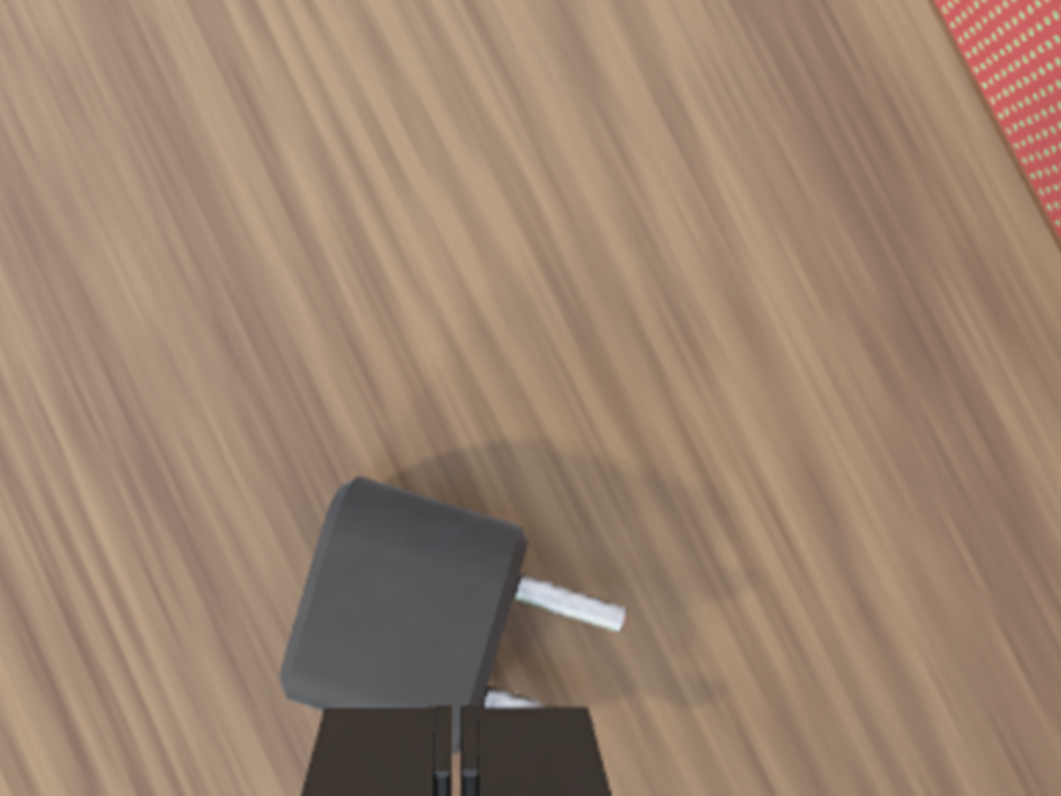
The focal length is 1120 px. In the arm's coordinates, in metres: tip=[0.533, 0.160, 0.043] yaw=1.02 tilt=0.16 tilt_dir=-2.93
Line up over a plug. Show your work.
Plug: pixel (414, 604)
Going straight down, the gripper lands at: (485, 651)
Gap right in the picture ≈ -0.011 m
Gap up in the picture ≈ 0.007 m
Picture right, in the arm's axes = (cos(yaw), sin(yaw)) = (cos(1.02), sin(1.02)) = (0.523, 0.852)
Picture up, in the arm's axes = (-sin(yaw), cos(yaw)) = (-0.852, 0.523)
Move = gap right × picture right + gap up × picture up = -0.011 × (0.523, 0.852) + 0.007 × (-0.852, 0.523) = (-0.012, -0.006) m
Target = tip + move = (0.533, 0.160) + (-0.012, -0.006) = (0.521, 0.154) m
Length of the move = √((-0.012)² + (-0.006)²) = 0.013 m
Lined up to begin with (within 0.02 m)? 0.013 < 0.02, so yes
